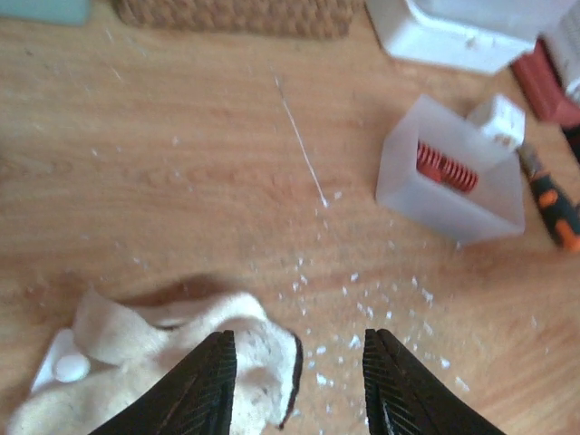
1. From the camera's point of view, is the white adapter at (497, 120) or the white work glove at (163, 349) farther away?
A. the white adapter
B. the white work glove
A
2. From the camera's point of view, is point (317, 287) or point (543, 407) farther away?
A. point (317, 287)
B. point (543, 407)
B
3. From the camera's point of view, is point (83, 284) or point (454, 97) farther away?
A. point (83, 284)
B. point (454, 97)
B
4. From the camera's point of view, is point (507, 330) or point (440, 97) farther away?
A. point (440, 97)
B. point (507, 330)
A
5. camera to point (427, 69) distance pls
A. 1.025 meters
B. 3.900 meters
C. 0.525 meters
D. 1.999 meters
C
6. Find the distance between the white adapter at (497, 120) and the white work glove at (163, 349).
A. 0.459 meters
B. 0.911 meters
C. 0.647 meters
A
